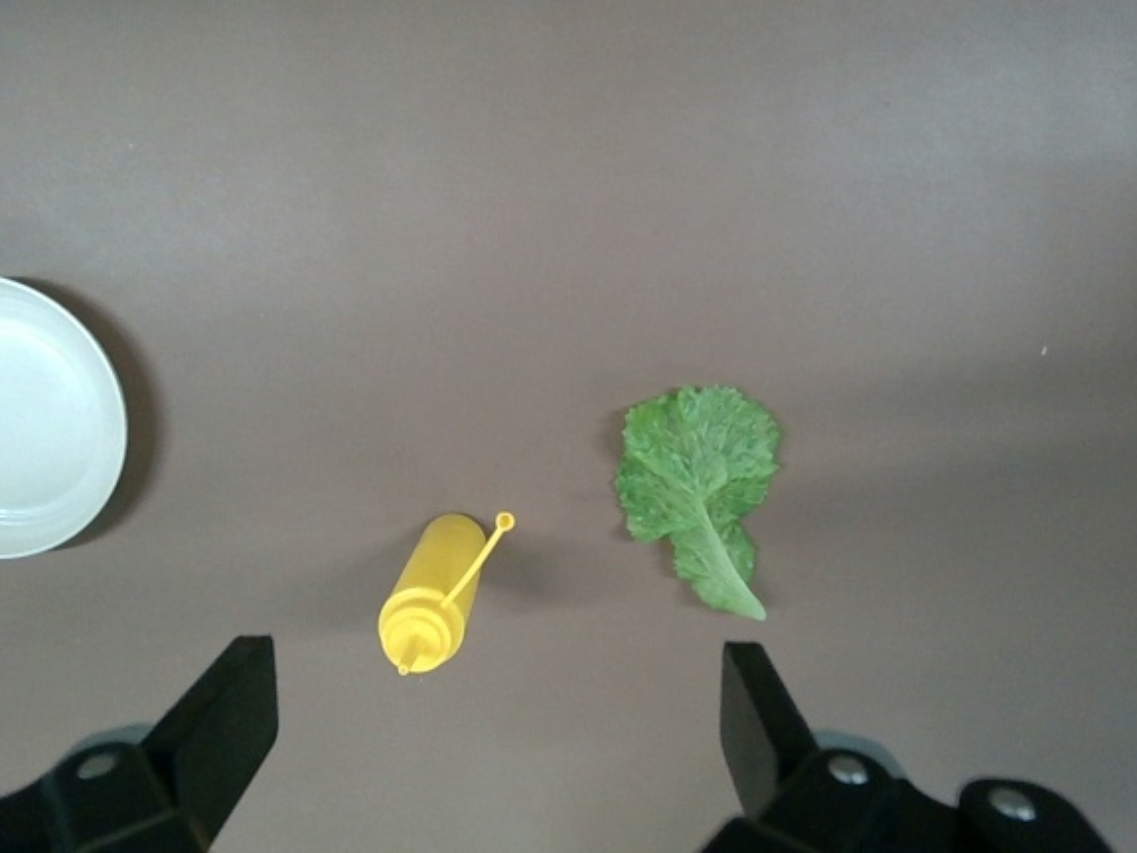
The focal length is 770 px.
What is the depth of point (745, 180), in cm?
52.0
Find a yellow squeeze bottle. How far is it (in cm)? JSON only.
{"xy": [425, 615], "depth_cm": 40.9}
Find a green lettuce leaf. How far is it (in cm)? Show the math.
Pixel: (697, 468)
Edge pixels: (687, 580), (705, 388)
Span in the image = sqrt((705 - 687)**2 + (580 - 388)**2) = 193 px
True span ~ 13.8 cm
Distance = focal length * true span / span in the image = 770 * 13.8 / 193 = 55.1 cm
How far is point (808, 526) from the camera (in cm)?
55.7
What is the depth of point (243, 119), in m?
0.51
